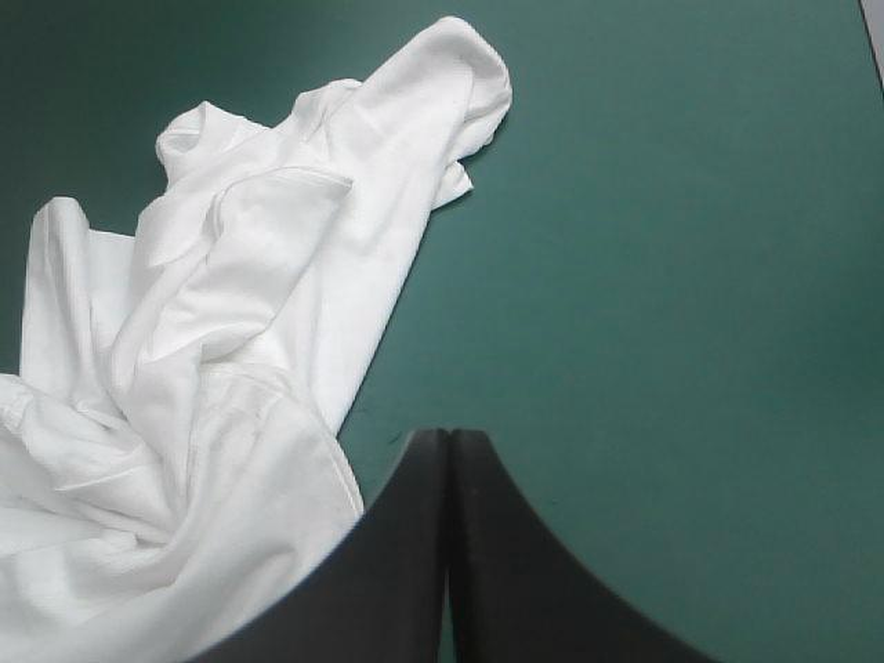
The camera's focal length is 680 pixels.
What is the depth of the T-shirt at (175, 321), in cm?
38.4
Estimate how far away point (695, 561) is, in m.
0.344
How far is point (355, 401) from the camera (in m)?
0.371
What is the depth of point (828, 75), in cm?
47.4
